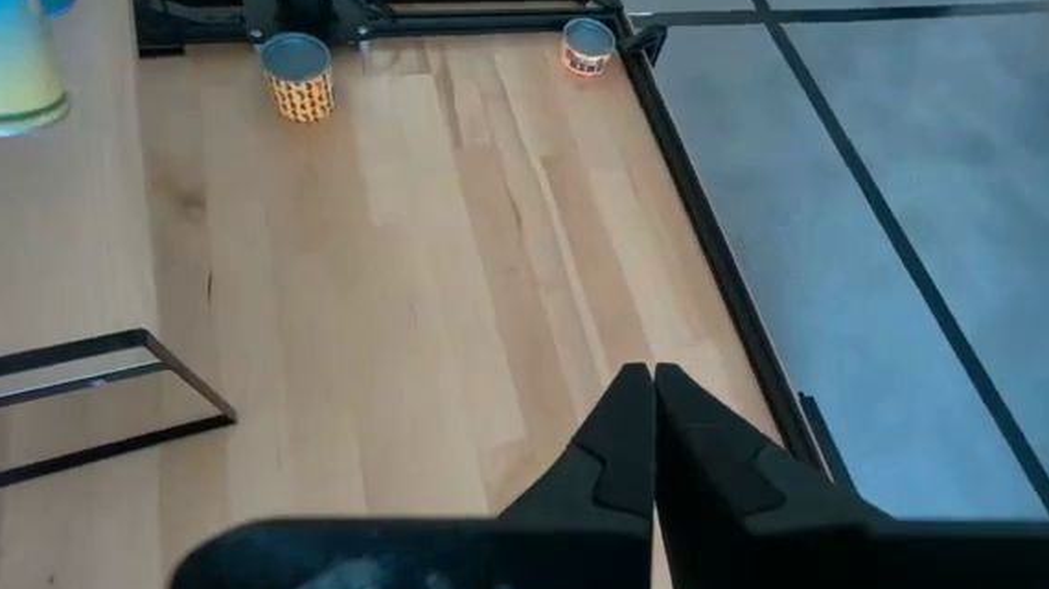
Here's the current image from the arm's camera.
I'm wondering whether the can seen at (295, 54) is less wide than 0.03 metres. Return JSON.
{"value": false}
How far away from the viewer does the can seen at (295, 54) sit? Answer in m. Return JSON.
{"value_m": 0.584}
